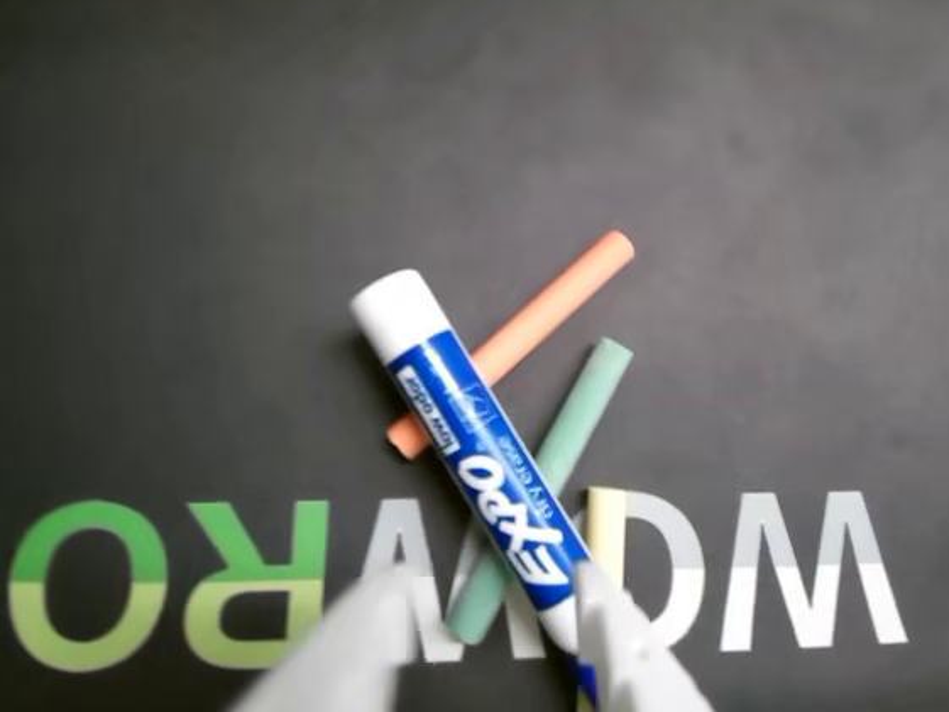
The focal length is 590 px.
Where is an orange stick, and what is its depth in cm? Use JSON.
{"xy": [554, 305], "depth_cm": 15.4}
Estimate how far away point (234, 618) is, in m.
0.144
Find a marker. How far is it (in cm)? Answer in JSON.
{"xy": [400, 315], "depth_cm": 13.2}
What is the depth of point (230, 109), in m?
0.165
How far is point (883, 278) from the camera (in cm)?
17.1
